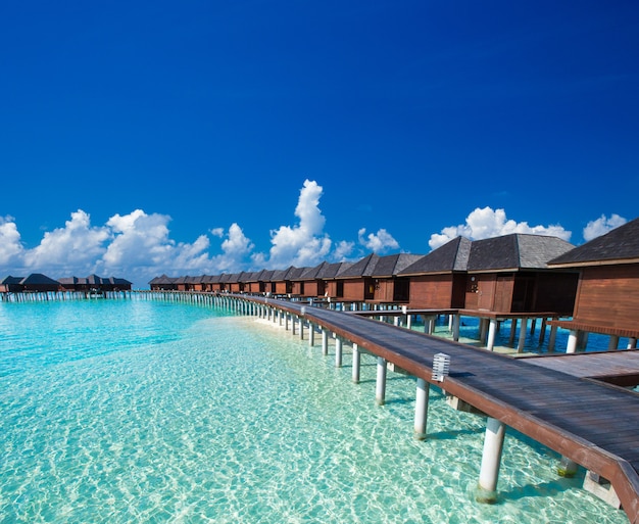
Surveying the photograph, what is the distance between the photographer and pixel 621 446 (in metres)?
3.76

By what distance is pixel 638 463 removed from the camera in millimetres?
3402

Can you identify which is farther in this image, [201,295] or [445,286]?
[201,295]

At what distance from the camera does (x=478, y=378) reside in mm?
6301

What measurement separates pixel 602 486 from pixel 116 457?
10.3 metres

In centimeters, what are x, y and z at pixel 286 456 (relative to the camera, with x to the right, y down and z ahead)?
(-82, 478, 734)

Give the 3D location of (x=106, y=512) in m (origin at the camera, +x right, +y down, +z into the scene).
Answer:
(-4.09, 4.80, 5.72)

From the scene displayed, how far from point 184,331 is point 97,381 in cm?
1349

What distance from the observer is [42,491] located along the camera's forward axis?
6289 millimetres

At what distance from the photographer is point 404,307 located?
18828 millimetres

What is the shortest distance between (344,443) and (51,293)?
9377 cm

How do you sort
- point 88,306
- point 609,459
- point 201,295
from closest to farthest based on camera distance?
point 609,459 < point 88,306 < point 201,295

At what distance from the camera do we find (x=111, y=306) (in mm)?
53094

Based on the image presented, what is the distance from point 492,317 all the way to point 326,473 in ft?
40.4

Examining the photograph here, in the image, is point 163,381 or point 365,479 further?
point 163,381

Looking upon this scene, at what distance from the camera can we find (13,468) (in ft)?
23.1

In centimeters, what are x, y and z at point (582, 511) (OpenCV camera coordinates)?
(482, 456, 546)

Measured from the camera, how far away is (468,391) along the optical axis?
5453 millimetres

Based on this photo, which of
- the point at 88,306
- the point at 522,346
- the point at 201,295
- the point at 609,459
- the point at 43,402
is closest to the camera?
the point at 609,459

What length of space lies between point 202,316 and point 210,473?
35276mm

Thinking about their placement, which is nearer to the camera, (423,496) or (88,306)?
(423,496)

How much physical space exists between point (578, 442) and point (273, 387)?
9.88 meters

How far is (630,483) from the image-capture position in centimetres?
299
